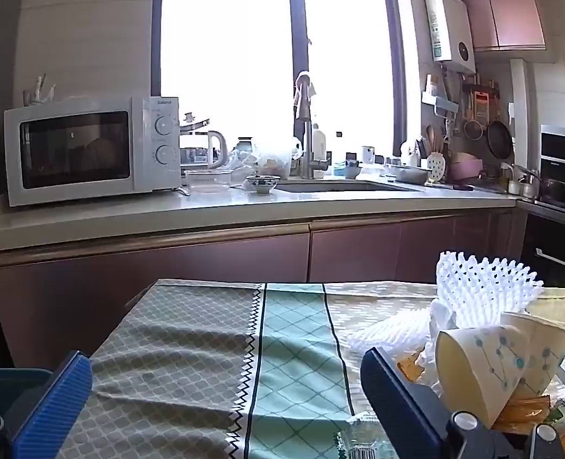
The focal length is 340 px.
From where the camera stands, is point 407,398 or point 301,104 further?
point 301,104

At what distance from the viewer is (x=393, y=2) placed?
5.532 feet

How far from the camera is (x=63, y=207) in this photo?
2.097 feet

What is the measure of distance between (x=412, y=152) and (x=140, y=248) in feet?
5.37

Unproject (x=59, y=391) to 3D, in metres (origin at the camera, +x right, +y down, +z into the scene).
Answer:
(-0.060, 0.045, 0.069)

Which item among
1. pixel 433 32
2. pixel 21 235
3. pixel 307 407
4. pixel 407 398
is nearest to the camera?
pixel 407 398

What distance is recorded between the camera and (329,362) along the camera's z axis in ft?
1.01

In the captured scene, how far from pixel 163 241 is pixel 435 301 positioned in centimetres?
50.4

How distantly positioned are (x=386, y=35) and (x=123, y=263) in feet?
6.42

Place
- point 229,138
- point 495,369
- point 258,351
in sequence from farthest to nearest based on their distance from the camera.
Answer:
1. point 229,138
2. point 258,351
3. point 495,369

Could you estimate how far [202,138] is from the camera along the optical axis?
3.667 feet

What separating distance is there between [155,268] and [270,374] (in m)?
0.41

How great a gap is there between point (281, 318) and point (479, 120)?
220.1cm

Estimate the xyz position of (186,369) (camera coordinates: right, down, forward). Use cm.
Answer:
(-8.7, 13.1, 28.5)

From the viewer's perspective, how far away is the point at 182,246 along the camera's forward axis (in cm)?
64.3

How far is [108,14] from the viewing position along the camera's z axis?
906mm

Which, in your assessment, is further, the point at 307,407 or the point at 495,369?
the point at 307,407

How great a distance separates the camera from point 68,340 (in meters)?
0.56

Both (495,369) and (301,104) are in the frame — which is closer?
(495,369)

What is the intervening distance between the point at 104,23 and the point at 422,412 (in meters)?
1.32

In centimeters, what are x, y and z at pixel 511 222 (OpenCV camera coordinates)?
(123.5, -6.4, 148.2)

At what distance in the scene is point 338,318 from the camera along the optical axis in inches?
16.02

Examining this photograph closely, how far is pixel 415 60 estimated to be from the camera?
1704 mm
